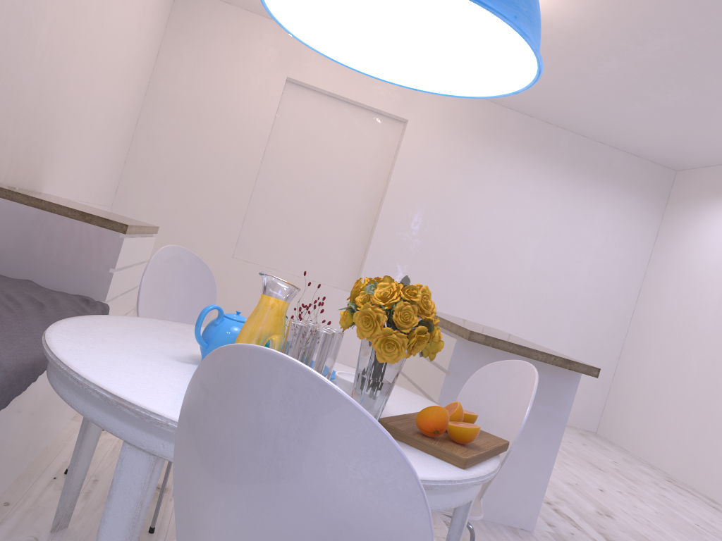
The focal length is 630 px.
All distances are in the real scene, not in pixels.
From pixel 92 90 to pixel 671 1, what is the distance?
11.8ft

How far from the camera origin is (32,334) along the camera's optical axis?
188cm

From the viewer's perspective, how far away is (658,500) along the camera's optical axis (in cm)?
443

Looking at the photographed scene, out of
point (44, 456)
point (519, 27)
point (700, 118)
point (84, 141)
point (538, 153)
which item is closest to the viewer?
point (519, 27)

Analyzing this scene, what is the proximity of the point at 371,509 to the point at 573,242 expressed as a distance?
246 inches

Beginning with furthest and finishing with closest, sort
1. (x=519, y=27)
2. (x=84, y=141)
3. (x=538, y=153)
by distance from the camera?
(x=538, y=153) → (x=84, y=141) → (x=519, y=27)

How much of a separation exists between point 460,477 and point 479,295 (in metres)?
5.22

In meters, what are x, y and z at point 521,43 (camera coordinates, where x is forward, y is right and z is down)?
(1.29, 0.33, -0.47)

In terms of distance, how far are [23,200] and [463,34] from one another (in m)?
2.19

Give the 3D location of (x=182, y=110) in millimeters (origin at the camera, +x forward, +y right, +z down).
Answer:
(5719, -1635, -1461)

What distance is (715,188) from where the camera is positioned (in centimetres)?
603

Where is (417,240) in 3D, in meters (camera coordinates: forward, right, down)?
(6.20, 0.56, -0.30)

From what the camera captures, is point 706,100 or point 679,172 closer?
point 706,100

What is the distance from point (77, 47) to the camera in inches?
141

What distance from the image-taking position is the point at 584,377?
662 cm

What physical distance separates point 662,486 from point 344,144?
4.08 m

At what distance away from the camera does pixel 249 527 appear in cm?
74

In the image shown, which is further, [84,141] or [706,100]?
[706,100]

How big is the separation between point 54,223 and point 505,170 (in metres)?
4.59

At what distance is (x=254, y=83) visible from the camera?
582 cm

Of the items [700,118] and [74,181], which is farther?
[700,118]

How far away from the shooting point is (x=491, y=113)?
6.26 metres

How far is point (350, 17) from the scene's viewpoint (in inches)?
56.4
